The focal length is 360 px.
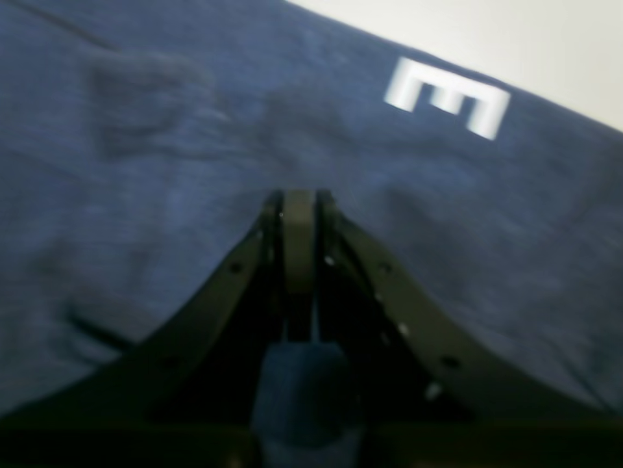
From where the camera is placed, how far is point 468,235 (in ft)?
0.42

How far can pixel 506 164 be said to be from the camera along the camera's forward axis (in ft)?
0.41

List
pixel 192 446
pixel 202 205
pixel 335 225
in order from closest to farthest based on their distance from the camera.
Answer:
pixel 192 446, pixel 335 225, pixel 202 205

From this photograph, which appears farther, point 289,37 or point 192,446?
point 289,37

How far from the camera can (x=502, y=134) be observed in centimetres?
12.5

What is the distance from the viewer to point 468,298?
0.13 metres

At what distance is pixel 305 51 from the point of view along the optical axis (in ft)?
0.43

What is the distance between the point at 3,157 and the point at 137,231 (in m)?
0.06

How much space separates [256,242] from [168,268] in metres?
0.07

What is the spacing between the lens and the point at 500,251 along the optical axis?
0.13m

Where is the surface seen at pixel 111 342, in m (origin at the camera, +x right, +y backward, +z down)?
(-0.080, -0.146, 0.043)

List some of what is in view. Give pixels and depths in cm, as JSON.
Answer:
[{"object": "cloth", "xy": [109, 163], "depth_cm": 14.1}]

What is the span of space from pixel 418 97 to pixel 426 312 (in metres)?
0.09

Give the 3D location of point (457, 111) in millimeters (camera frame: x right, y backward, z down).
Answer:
(53, -126, -44)

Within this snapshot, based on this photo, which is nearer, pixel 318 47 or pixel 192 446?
pixel 192 446

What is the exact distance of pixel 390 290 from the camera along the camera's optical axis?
0.07 metres

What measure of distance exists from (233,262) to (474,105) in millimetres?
101

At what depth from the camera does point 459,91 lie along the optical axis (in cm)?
12.5
